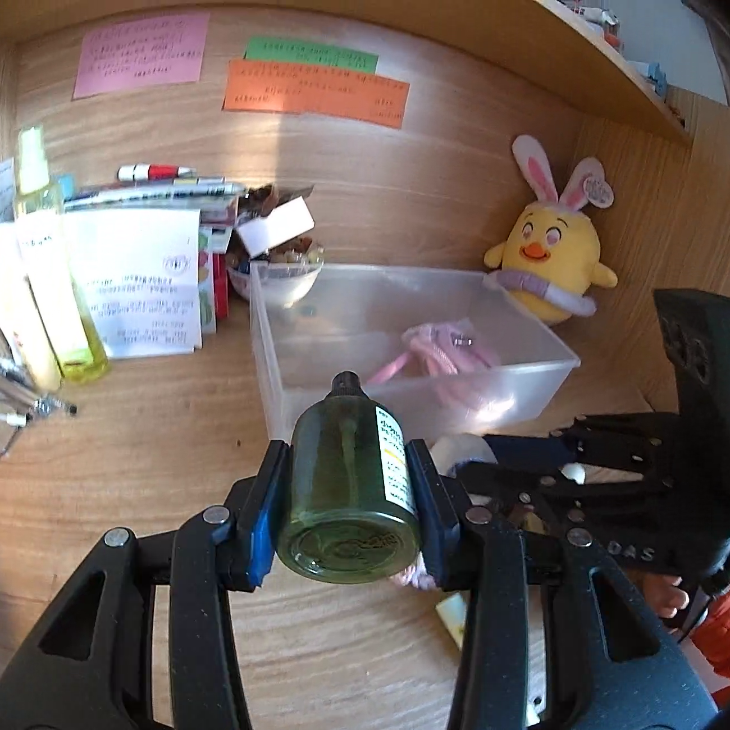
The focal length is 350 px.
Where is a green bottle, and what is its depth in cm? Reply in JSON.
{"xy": [350, 518], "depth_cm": 7.6}
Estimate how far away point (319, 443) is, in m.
0.099
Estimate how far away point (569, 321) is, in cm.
48.2
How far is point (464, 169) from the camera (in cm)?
40.4
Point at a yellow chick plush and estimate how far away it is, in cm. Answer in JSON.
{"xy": [550, 262], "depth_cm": 38.5}
